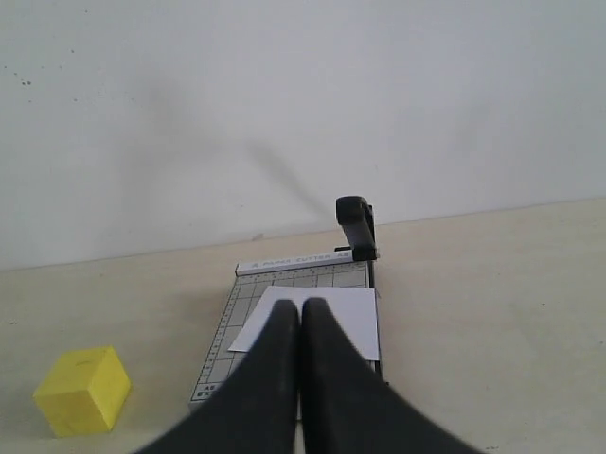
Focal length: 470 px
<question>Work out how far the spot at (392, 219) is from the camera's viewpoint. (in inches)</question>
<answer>29</answer>
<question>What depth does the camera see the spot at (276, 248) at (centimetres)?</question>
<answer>75</answer>
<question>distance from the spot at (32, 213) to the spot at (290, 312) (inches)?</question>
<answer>34</answer>
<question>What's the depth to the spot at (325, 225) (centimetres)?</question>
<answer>76</answer>
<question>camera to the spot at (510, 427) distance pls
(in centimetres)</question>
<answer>39</answer>
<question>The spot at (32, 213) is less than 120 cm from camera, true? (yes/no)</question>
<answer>Yes.</answer>
